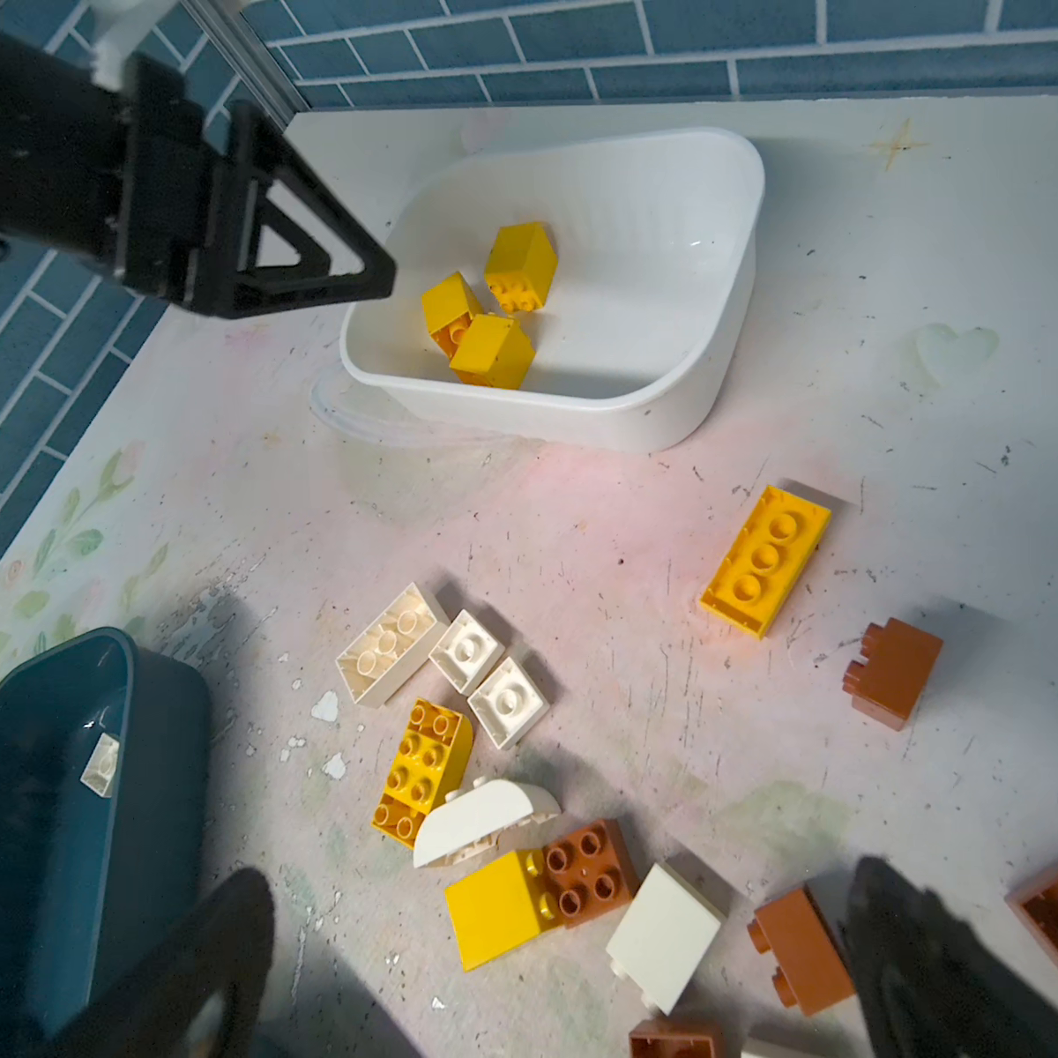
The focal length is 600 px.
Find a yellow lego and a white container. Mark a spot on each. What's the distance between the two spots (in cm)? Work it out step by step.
Yellow lego: pixel (783, 531), depth: about 28.1 cm
White container: pixel (648, 204), depth: about 36.0 cm
Offset in the image plane: about 19.4 cm
Depth offset = 36.0 - 28.1 = 7.9 cm
Distance = sqrt(offset in the image plane^2 + depth offset^2) = sqrt(19.4^2 + 7.9^2) = 20.9 cm
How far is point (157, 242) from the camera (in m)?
0.194
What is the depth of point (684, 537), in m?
0.310
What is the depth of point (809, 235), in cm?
34.4
